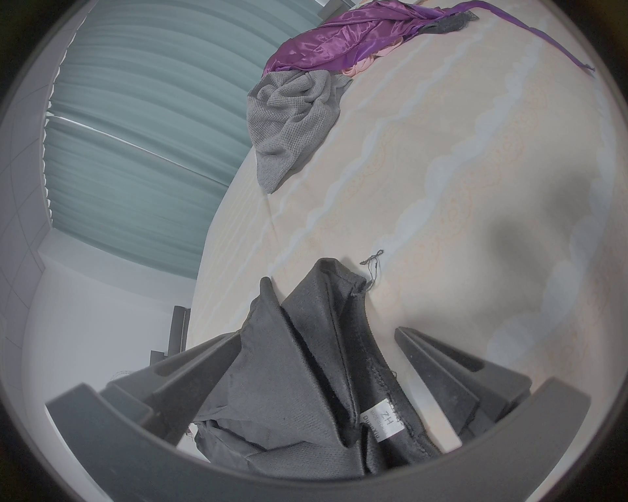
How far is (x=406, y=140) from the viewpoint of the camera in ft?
0.332

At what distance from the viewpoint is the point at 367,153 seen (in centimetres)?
13.0

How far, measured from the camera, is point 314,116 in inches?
7.10

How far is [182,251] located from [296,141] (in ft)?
7.621

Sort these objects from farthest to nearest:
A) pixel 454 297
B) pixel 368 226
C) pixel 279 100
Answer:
pixel 279 100
pixel 368 226
pixel 454 297

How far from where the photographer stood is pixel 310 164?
20.1cm

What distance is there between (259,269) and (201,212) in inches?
69.22

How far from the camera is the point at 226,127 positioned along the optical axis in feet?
3.470

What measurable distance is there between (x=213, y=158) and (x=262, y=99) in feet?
4.526

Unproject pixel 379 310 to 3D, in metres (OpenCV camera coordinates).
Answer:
(0.037, 0.034, 0.088)

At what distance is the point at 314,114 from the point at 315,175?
3.48 inches

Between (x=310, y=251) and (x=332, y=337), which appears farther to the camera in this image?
(x=310, y=251)

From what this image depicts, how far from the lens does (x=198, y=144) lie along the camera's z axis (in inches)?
42.18

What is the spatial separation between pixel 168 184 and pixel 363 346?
191.0 centimetres

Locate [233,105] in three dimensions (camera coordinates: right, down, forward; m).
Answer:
(-0.601, -1.090, 0.948)

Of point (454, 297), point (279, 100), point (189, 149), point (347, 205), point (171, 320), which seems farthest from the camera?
point (171, 320)

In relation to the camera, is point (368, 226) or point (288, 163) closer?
point (368, 226)

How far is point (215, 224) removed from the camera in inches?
32.15

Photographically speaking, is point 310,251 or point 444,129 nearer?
point 444,129

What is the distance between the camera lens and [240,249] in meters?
0.307

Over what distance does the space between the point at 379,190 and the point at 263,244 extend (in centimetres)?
16.8

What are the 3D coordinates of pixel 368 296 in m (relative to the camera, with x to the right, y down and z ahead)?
(0.033, 0.028, 0.096)

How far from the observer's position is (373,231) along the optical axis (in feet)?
0.350
